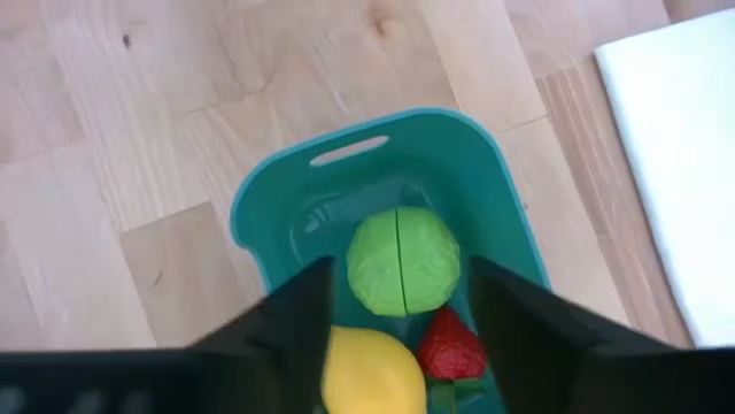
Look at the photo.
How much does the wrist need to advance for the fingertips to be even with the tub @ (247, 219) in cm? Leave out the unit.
3.5
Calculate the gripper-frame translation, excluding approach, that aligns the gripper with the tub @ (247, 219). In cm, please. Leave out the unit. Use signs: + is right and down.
[-5.7, -0.4]
